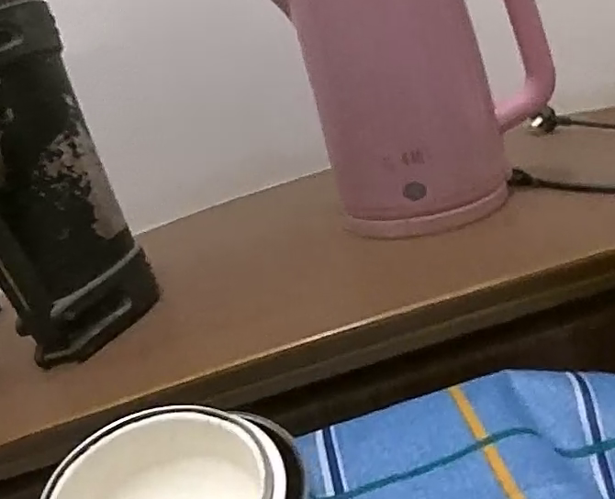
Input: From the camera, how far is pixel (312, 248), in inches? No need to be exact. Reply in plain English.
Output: The camera sees pixel (312, 248) at a depth of 18 in.
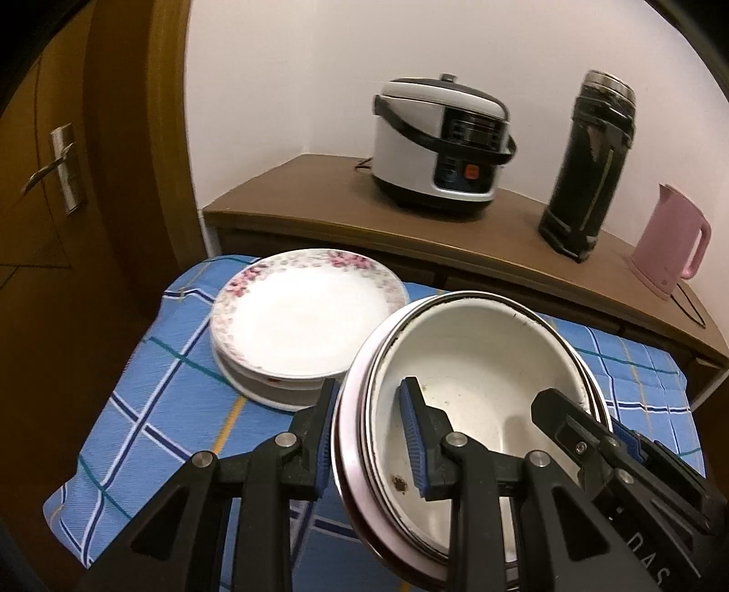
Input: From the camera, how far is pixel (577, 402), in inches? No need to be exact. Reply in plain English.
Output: The camera sees pixel (577, 402) at a depth of 4 in.
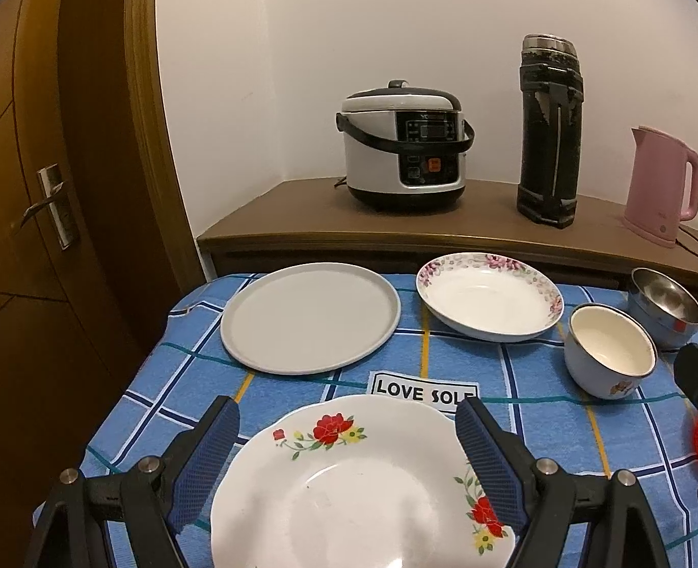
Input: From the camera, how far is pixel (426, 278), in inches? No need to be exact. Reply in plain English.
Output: The camera sees pixel (426, 278) at a depth of 14 in.
